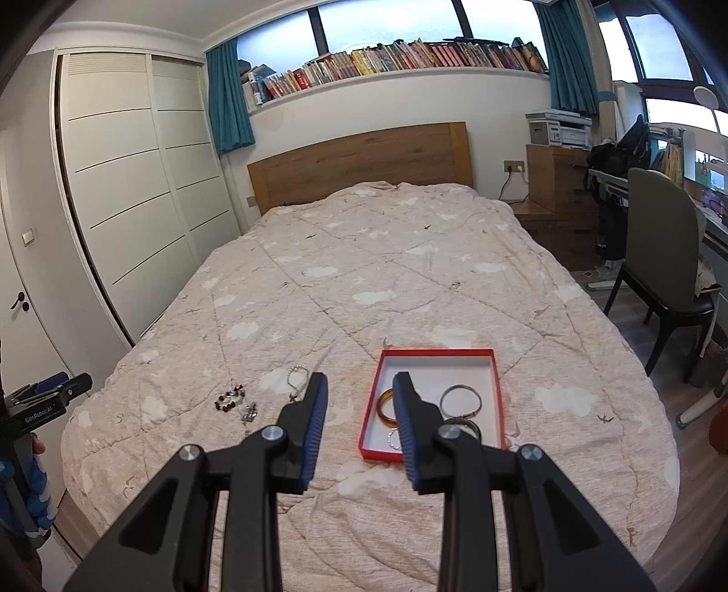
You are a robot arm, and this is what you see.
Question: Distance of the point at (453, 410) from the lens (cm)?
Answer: about 40.8 cm

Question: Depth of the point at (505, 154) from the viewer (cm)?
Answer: about 153.6 cm

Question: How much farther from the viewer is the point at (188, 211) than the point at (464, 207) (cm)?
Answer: about 28.8 cm

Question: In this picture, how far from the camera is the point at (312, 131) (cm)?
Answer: about 164.9 cm

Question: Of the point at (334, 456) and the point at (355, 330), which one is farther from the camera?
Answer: the point at (355, 330)

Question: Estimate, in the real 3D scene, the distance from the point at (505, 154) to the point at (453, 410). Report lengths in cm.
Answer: about 187.2 cm

